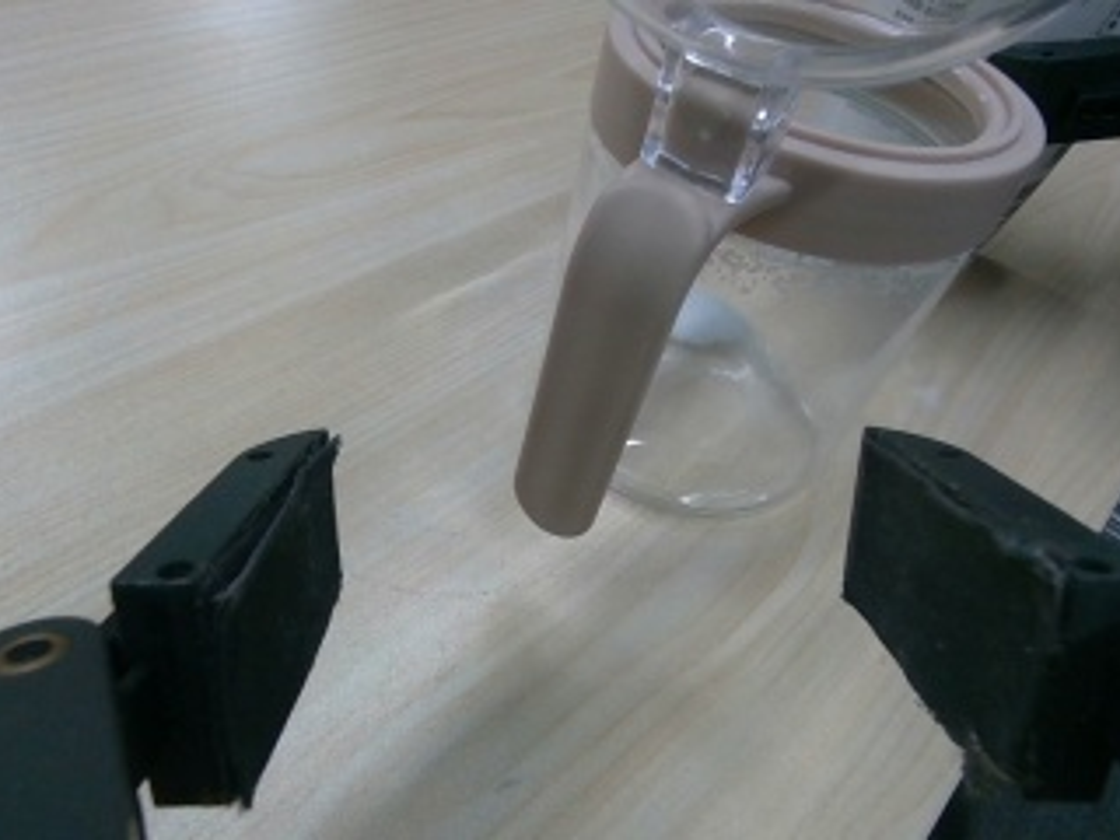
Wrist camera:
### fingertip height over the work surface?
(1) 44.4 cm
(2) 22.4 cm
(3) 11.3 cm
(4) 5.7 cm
4

